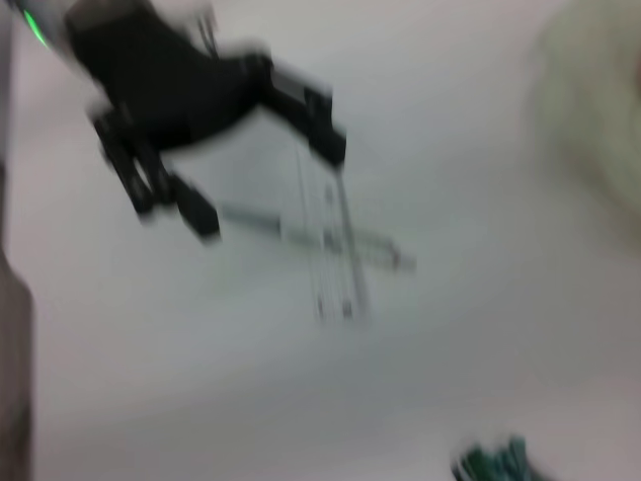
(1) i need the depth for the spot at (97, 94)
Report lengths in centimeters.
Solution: 56.2 centimeters.
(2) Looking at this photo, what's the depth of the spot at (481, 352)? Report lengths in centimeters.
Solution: 34.3 centimeters.
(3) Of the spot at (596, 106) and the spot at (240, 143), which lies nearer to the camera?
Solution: The spot at (596, 106).
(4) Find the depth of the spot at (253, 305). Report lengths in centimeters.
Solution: 39.6 centimeters.
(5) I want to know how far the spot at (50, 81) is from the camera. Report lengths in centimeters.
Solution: 59.4 centimeters.
